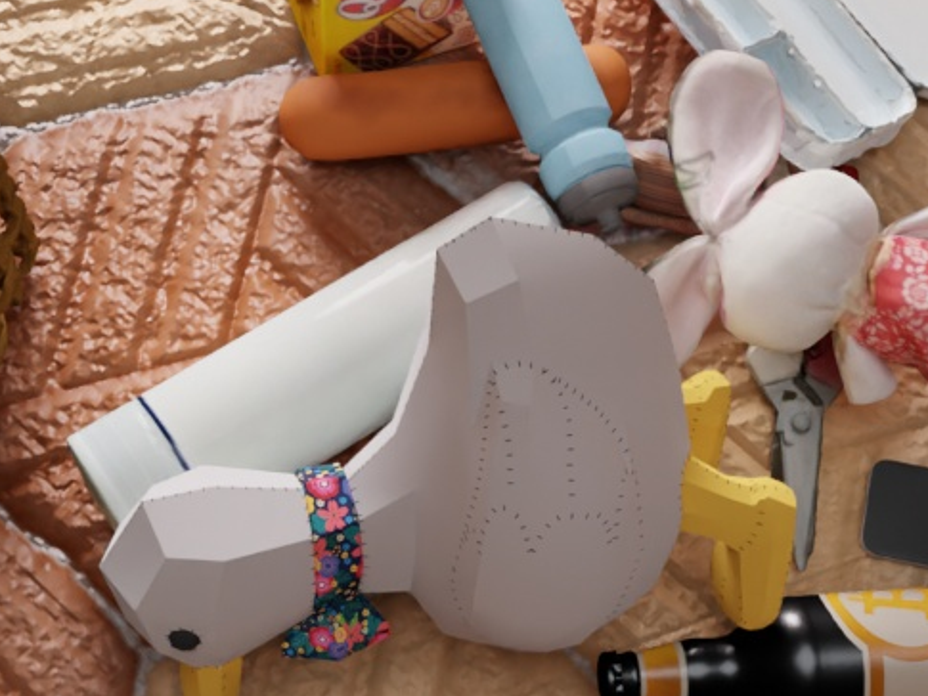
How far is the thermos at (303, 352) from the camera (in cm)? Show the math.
Edges: (95, 493), (560, 223)
Physical size across the line of sight ~ 23.3 cm
Size in pixels = sqrt((560 - 95)**2 + (493 - 223)**2) = 538 px
Focal length ~ 1760 px
Distance from the camera = focal length * physical size / size in pixels = 1760 * 23.3 / 538 = 76.2 cm
